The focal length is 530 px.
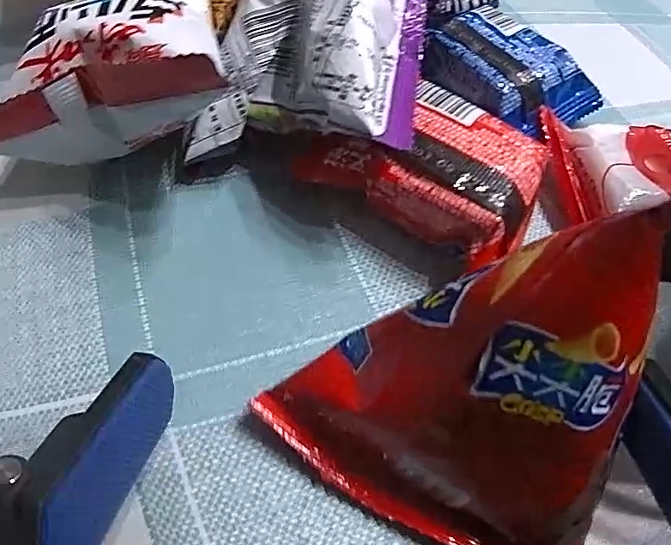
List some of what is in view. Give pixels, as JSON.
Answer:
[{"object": "red chip bag", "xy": [477, 399]}]

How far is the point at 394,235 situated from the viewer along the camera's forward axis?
0.224m

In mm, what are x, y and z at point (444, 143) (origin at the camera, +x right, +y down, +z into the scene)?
(42, -50, 198)

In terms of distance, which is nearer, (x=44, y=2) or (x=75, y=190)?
(x=75, y=190)

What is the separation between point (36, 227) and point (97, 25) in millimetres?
94

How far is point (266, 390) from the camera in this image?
18.3cm

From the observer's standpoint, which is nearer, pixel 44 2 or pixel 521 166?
pixel 521 166

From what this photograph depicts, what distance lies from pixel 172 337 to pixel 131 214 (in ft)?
0.210

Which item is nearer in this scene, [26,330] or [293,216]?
[26,330]

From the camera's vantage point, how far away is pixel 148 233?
0.216 m

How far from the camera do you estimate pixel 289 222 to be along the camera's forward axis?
0.225m

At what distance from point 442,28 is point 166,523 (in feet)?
0.873

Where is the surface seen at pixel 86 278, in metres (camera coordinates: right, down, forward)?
(-0.103, 0.005, 0.201)

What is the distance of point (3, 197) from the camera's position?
0.219m

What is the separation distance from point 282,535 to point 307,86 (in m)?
0.162

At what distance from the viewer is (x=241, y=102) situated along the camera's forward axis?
21.2cm

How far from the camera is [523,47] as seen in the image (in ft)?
0.843

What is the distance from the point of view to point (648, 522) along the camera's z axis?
0.155 meters
